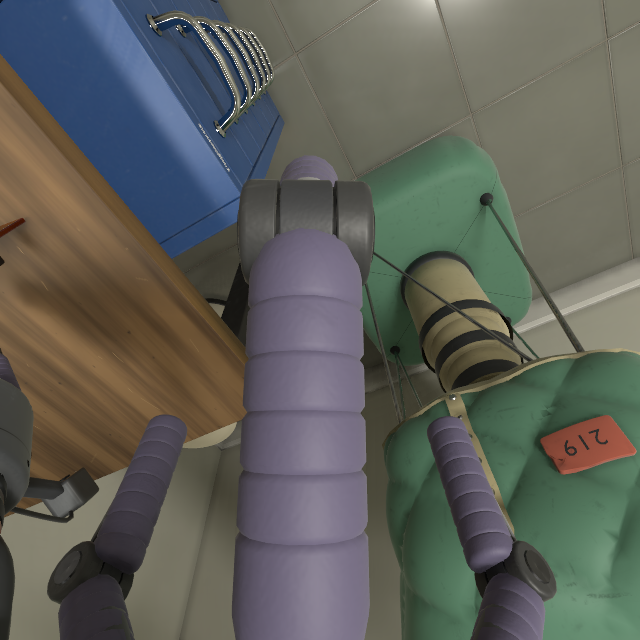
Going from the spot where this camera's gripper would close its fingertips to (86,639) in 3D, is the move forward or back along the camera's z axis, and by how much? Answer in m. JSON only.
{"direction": "back", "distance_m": 0.046}

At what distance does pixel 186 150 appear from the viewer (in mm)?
413

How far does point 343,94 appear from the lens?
93.2 centimetres

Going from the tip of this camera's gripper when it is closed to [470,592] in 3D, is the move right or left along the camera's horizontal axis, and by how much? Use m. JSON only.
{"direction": "right", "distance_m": 0.133}

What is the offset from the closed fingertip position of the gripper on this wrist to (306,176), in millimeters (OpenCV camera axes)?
(1, -41, -55)

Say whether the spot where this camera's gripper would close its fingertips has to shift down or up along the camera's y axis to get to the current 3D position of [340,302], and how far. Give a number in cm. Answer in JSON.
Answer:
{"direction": "up", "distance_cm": 1.6}

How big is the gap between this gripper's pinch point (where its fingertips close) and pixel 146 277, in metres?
0.27

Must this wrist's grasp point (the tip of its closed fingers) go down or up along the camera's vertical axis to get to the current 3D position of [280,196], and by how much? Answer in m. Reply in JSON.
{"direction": "up", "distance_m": 0.029}

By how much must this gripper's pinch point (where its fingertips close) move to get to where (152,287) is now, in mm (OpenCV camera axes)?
(-143, -43, 222)

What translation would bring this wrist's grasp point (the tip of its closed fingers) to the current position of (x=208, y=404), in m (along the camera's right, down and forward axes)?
(-0.116, 0.077, 0.304)

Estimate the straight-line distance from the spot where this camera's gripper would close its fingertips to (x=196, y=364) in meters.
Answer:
0.30

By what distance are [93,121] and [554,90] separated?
3.248 feet

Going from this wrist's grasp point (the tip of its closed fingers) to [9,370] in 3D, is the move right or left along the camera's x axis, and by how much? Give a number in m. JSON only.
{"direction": "left", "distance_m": 0.203}

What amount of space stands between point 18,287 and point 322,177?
380 mm

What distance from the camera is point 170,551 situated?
110.2 cm

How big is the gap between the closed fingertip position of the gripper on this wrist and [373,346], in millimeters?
1232

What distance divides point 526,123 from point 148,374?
102.0 centimetres

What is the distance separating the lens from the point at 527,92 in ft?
3.07

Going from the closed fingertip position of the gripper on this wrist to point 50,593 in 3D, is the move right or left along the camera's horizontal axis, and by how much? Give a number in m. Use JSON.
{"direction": "left", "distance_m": 0.062}

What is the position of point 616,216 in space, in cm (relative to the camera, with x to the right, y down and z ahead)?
(80.9, -28.2, 110.6)
